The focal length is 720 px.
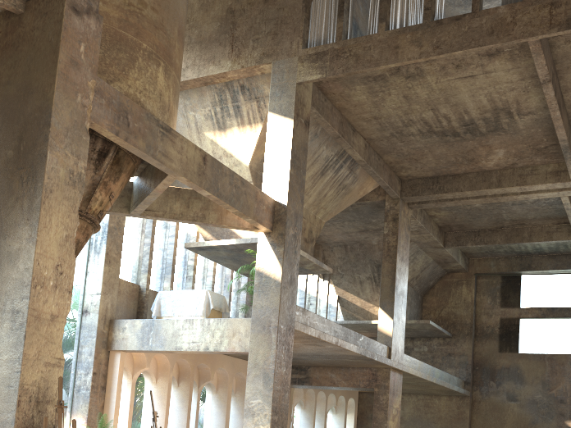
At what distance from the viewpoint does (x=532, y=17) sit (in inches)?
530

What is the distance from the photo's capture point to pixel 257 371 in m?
13.7

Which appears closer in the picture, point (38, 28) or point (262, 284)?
point (38, 28)

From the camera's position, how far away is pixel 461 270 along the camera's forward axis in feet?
95.9

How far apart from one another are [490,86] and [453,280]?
1448cm

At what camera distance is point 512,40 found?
531 inches

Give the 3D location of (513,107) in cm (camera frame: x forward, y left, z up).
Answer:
(1706, -505, 230)

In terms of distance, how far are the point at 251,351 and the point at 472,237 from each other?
14.0 meters

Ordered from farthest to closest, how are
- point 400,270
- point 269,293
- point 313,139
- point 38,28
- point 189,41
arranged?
point 400,270, point 313,139, point 189,41, point 269,293, point 38,28

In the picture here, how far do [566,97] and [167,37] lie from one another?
9.08m

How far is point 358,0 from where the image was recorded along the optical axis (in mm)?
19912

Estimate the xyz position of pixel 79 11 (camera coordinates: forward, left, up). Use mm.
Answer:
(8729, 2387, 2297)

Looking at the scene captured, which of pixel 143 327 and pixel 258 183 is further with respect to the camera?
pixel 258 183

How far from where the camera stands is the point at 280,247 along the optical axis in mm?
14337

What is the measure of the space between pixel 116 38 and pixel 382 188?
444 inches

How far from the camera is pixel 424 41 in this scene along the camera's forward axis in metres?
14.3

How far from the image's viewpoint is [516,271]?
2854 centimetres

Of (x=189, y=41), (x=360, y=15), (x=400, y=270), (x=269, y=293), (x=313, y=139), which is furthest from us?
(x=400, y=270)

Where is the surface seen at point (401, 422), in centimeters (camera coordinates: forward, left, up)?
(2853, -474, -838)

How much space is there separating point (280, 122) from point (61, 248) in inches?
311

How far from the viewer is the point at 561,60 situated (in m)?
15.1

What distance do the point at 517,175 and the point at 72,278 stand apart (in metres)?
15.0

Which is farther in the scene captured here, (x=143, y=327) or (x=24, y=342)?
(x=143, y=327)
